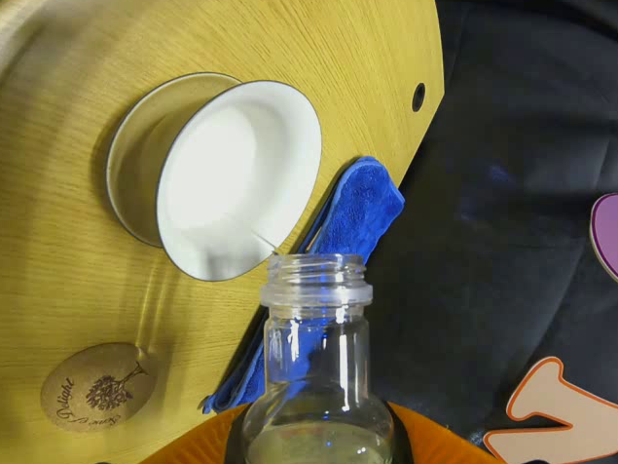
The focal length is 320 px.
the surface at (90,137) depth estimate: 111 millimeters
camera depth of the bottle at (316,415): 90 millimeters
lens-to-blue cloth at (360,206) distance: 347 millimeters
depth of the surface at (287,359): 99 millimeters
the surface at (100,121) depth: 112 millimeters
the surface at (465,396) distance to camera: 368 millimeters
